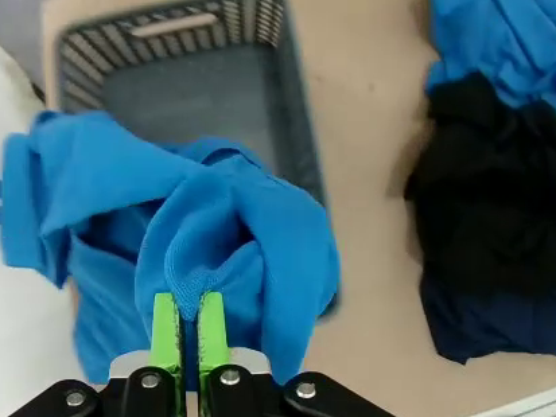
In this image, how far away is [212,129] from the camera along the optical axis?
523 millimetres

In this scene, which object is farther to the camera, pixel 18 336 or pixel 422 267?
pixel 18 336

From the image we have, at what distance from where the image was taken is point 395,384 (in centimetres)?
52.8

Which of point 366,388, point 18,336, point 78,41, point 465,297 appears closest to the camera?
point 78,41

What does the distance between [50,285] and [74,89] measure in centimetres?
62.5

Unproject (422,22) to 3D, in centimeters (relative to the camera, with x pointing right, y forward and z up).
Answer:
(17.5, 53.5, 21.6)

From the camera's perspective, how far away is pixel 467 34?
1.607 ft

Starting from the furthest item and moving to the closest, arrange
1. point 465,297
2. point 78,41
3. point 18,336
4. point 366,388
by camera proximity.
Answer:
point 18,336, point 366,388, point 465,297, point 78,41

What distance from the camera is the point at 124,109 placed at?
20.48 inches

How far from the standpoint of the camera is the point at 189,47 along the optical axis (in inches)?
19.83

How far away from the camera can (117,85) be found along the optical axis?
1.704ft

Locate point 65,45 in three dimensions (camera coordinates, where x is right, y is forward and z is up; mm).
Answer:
(-196, 408, 153)

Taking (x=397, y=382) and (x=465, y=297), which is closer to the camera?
(x=465, y=297)

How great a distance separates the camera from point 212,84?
0.523 metres

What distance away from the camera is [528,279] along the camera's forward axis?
1.450 ft

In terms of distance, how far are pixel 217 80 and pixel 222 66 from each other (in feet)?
0.054

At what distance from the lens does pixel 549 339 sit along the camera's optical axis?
0.469 metres

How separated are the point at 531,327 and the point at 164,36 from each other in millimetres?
491

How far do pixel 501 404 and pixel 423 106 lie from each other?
1.222 feet

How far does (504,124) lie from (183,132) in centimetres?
34.1

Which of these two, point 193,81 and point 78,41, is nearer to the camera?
point 78,41

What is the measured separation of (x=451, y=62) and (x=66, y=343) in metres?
0.811

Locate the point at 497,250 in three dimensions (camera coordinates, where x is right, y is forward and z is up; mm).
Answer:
(213, 441, -42)
